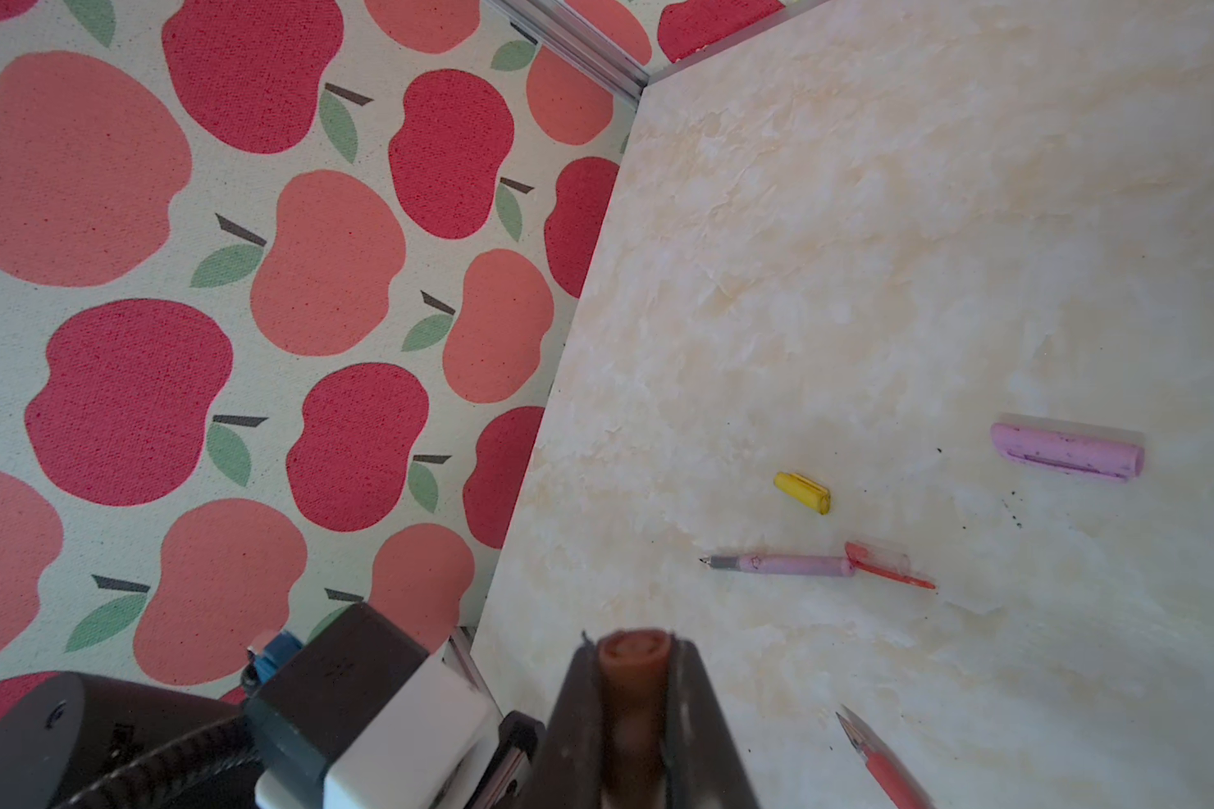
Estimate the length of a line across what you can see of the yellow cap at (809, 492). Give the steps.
Actual size ≈ 3.8 cm
Opposite edges: (777, 474), (829, 504)
Size in pixels = √((829 − 777)² + (504 − 474)²) = 60 px
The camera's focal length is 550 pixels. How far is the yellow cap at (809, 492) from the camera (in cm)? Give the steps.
Depth = focal length × actual size ÷ size in pixels = 550 × 3.8 ÷ 60 = 34.8 cm
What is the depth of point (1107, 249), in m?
0.273
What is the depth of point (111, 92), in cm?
48.9
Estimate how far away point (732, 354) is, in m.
0.460
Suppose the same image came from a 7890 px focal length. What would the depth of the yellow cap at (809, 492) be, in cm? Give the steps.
Depth = focal length × actual size ÷ size in pixels = 7890 × 3.8 ÷ 60 = 499.7 cm
